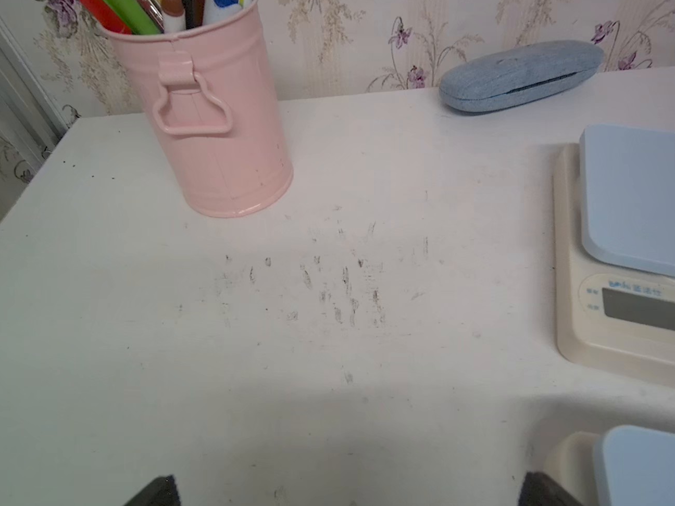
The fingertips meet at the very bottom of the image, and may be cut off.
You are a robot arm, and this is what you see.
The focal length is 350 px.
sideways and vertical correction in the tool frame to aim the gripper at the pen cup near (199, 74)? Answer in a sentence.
The gripper should go 84 mm left and 102 mm up.
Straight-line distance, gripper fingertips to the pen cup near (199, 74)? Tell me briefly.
About 209 mm.
